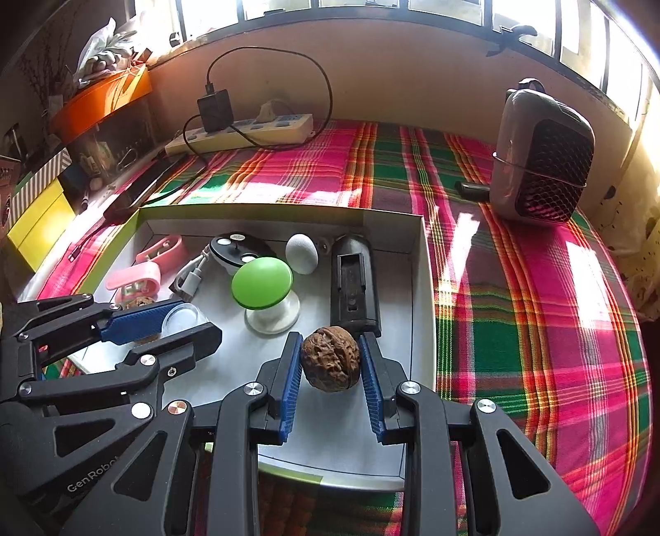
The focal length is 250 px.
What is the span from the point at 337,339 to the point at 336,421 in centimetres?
4.5

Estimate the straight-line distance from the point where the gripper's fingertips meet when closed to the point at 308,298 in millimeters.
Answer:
38

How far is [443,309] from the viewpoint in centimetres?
14.8

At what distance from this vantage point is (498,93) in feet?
0.864

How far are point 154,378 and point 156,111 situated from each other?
1.996ft

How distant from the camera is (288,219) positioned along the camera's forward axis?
0.555 ft

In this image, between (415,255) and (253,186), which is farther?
(253,186)

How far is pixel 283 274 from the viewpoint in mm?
129

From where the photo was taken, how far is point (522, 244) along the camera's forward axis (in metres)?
0.181

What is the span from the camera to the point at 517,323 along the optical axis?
136mm

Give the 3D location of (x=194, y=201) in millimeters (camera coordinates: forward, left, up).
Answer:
(236, 142, 79)

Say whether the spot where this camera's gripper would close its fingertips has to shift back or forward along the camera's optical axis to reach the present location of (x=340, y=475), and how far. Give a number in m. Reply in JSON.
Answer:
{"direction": "back", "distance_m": 0.038}

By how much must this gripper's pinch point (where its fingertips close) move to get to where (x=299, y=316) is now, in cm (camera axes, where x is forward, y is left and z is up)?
(2.0, 1.8, 1.3)

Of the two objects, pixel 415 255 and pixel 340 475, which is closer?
pixel 340 475

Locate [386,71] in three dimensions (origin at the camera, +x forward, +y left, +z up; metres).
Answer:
(0.300, -0.093, 0.329)

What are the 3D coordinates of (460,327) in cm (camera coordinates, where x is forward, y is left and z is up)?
(13.9, -8.2, -3.1)

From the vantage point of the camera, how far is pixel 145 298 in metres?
0.158

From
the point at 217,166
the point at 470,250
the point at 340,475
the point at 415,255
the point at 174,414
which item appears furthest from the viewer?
the point at 217,166

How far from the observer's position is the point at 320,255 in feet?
0.573

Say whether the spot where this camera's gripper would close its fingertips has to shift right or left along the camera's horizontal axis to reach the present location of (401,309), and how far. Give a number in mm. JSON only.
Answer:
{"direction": "right", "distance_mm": 43}

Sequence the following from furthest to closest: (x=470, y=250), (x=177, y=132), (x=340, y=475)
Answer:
1. (x=177, y=132)
2. (x=470, y=250)
3. (x=340, y=475)

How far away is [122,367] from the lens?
0.246ft

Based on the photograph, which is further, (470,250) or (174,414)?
(470,250)

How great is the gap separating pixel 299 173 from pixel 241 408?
0.806 feet

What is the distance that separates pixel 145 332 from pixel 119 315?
0.065 feet

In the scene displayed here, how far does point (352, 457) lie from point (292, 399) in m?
0.051

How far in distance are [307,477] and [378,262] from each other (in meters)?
0.136
